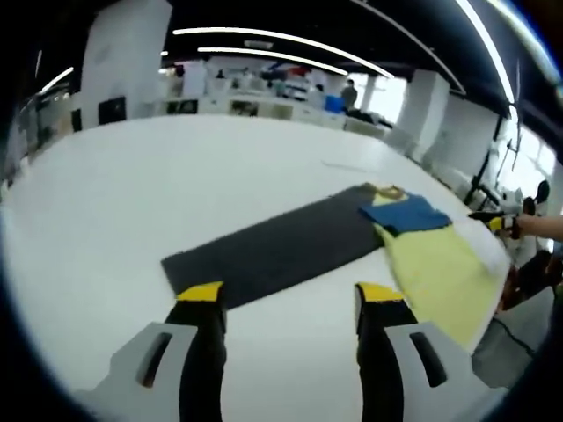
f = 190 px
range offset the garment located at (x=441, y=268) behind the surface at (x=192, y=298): 17 cm.
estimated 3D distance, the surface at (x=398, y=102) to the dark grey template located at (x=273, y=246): 541 cm.
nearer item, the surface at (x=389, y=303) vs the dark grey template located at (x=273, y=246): The surface at (x=389, y=303).
